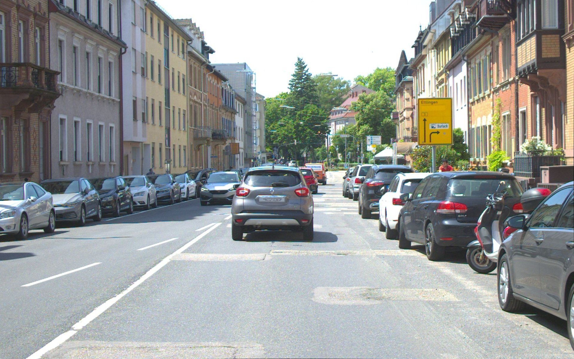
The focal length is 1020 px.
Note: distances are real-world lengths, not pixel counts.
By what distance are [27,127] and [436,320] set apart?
94.8 feet

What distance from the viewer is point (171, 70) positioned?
69556 millimetres

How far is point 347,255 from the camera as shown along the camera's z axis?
19858 millimetres

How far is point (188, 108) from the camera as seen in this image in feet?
252

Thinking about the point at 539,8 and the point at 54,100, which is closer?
the point at 539,8

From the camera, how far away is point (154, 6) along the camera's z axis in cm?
6041

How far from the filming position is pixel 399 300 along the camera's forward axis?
12.5 metres

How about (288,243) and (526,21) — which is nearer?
(288,243)

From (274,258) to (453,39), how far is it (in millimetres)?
52652

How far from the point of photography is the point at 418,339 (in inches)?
384

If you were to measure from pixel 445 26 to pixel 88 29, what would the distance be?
126 ft

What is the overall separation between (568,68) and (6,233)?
17.8m

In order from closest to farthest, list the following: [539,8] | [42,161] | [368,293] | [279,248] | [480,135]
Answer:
1. [368,293]
2. [279,248]
3. [539,8]
4. [42,161]
5. [480,135]

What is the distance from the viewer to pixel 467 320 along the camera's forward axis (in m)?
11.0

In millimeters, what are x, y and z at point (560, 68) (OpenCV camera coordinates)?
(8580, -3313, 31855)

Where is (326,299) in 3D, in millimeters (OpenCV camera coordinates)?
(507, 1514, 12618)

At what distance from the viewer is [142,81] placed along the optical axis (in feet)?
185

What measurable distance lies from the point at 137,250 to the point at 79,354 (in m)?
12.6

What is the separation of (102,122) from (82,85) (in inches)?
159

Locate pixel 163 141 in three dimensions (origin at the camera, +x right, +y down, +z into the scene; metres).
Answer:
(-7.87, -2.22, 66.03)

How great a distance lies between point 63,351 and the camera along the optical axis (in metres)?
8.91

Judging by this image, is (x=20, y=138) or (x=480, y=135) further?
(x=480, y=135)

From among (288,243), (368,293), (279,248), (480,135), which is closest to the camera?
(368,293)
